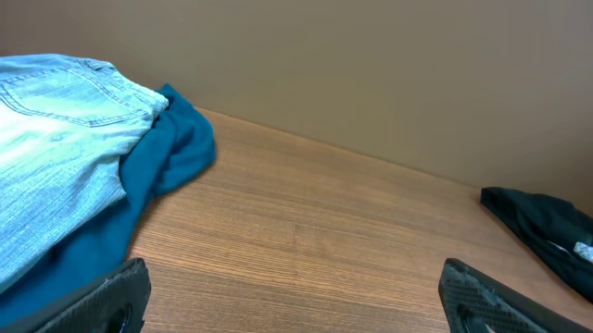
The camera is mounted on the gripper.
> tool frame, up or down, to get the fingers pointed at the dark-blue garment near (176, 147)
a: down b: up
a: down
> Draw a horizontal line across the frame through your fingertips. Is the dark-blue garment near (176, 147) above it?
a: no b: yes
b: yes
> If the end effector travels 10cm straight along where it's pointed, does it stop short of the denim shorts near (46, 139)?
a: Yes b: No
a: Yes
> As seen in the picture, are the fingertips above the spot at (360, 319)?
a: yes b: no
a: yes
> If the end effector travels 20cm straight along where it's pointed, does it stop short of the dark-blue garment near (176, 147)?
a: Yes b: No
a: Yes
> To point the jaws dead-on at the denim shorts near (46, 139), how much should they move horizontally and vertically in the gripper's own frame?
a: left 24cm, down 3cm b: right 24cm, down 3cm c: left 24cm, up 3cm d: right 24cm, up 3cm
a: left 24cm, down 3cm
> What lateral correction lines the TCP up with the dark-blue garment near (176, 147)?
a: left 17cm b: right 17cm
a: left 17cm
